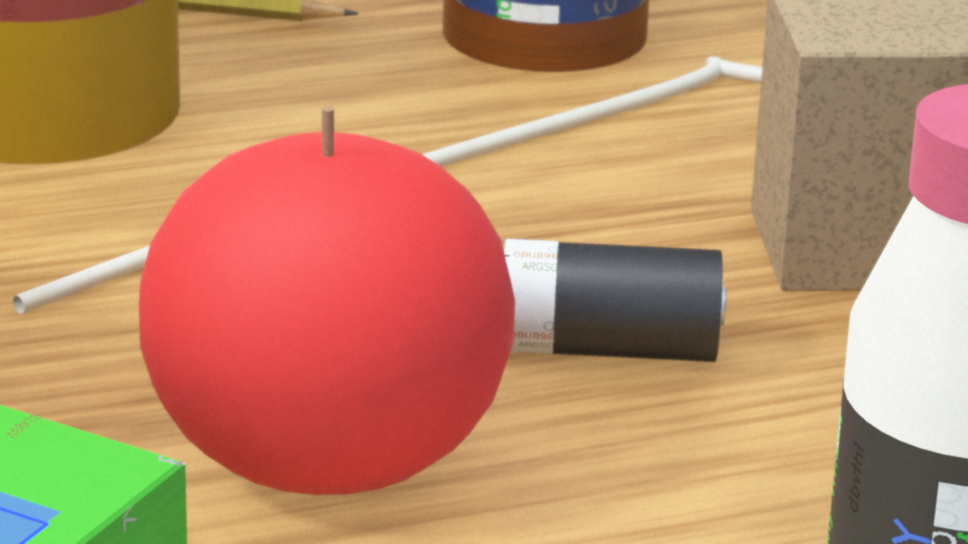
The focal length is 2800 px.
depth check: the spot at (961, 496) beyond the battery at (616, 300)? Answer yes or no.
Answer: no
Kindly provide the distance between the spot at (277, 190) and the battery at (616, 300).
Answer: 10.5 cm
Please report the distance between the lens and the spot at (601, 375).
Answer: 64.1 cm
Of the spot at (277, 190) and the spot at (909, 145), which lies nearer to the camera?
Answer: the spot at (277, 190)
What's the distance from my viewpoint to the spot at (758, 79)?
Answer: 79.5 cm
I'd like the distance from the camera to the spot at (954, 179).
Answer: 45.1 cm
What is the distance between the camera and the spot at (311, 227)?
Answer: 55.2 cm
